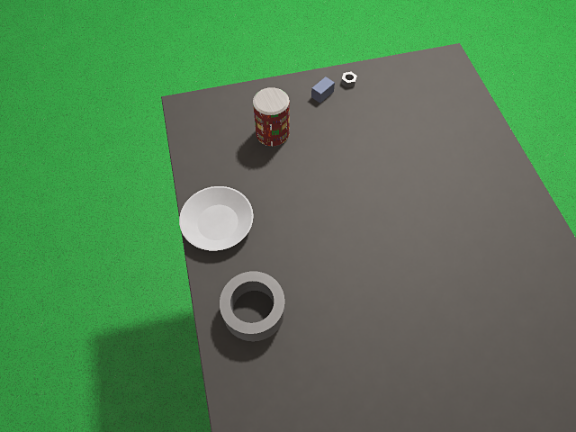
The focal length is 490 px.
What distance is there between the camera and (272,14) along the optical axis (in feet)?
8.07

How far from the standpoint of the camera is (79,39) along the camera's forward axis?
2.38 meters

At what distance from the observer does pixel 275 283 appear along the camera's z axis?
858 mm

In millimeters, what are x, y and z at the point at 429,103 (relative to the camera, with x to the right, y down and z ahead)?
(328, -259, 1123)

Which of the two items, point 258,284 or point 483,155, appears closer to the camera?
point 258,284

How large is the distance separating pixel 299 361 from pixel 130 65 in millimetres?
1903

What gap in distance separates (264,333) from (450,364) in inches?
12.79

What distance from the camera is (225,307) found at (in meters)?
0.84

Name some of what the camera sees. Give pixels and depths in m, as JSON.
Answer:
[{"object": "plate", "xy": [216, 218], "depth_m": 0.973}]

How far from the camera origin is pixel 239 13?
8.097 ft

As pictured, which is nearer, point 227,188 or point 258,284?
point 258,284

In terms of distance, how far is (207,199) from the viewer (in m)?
0.98

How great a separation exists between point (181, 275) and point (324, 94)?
3.103 feet

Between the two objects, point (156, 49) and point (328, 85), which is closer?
point (328, 85)

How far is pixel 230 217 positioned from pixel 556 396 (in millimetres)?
658

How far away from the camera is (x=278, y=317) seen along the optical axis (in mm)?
828

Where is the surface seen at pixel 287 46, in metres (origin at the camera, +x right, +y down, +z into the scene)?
(-0.002, -0.821, 2.348)

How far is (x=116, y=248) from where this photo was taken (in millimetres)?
1821
